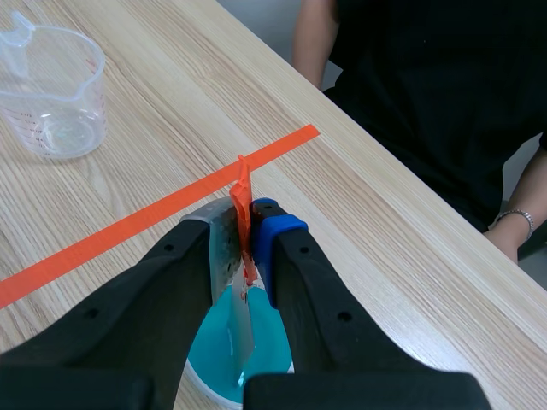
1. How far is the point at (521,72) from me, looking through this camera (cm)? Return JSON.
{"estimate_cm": 48.9}
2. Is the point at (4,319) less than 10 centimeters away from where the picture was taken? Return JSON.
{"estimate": false}
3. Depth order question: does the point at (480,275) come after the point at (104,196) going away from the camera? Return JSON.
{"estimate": true}
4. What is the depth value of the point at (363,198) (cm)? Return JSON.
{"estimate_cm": 38.4}
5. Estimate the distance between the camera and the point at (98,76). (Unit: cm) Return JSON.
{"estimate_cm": 26.6}
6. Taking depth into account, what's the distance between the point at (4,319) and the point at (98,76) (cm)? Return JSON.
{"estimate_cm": 19.5}
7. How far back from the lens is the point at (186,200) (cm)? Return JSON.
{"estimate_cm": 32.5}
